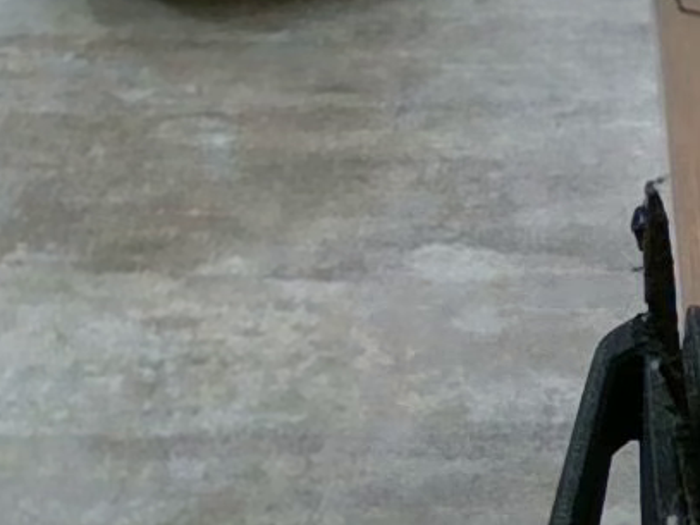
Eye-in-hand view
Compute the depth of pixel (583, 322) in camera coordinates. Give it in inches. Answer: around 57.2 in
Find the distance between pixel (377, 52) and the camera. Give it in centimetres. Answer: around 199.0 cm
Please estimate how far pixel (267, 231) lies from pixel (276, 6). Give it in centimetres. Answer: around 61.1 cm
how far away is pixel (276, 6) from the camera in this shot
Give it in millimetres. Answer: around 2138 mm
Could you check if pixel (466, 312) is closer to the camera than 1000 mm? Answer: no
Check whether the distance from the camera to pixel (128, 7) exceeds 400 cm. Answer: no
